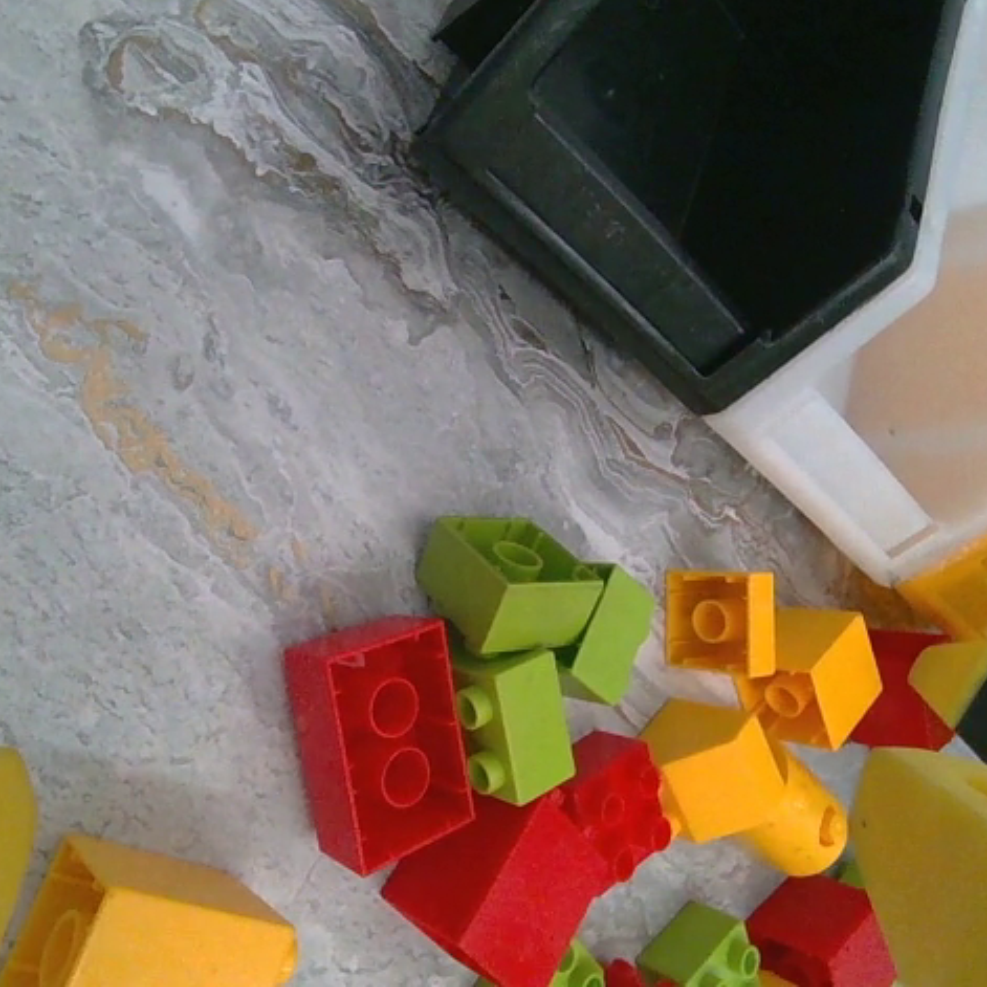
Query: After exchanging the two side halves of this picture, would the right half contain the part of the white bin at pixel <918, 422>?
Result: no
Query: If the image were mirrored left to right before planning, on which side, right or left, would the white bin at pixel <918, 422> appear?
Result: left
